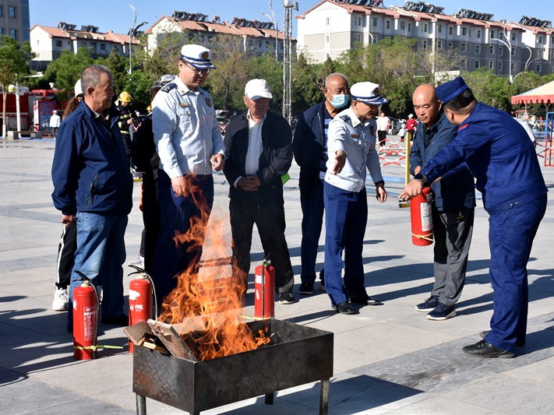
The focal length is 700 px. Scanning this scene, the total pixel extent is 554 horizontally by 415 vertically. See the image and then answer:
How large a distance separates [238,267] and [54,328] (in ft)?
6.30

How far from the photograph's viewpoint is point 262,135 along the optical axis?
6.59 metres

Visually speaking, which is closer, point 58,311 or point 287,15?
point 58,311

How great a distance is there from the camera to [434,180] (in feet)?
16.0

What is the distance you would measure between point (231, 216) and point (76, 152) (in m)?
1.84

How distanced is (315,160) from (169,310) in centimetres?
226

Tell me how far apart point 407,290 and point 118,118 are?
3.30m

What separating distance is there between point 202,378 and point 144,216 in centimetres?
315

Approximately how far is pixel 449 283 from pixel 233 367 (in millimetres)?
3196

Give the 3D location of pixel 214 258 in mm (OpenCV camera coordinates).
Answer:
(-657, 534, 7387)

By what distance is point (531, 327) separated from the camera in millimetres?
5705

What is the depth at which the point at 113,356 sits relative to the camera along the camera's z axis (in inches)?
195

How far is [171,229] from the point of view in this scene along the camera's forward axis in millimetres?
5659

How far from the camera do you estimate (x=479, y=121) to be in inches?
191

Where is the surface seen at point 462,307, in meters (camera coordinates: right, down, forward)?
(1.71, 0.93, 6.42)

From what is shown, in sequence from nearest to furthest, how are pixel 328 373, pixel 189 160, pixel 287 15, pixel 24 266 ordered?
pixel 328 373, pixel 189 160, pixel 24 266, pixel 287 15

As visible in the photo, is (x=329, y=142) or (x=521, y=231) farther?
(x=329, y=142)

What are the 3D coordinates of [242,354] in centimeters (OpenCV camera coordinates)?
(-17, 71, 339)

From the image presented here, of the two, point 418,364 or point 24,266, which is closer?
point 418,364

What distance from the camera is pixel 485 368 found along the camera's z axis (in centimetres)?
470

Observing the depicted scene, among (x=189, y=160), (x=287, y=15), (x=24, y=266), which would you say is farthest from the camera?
(x=287, y=15)

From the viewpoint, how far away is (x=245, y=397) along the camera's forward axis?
344 centimetres

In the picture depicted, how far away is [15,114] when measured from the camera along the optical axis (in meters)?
49.5
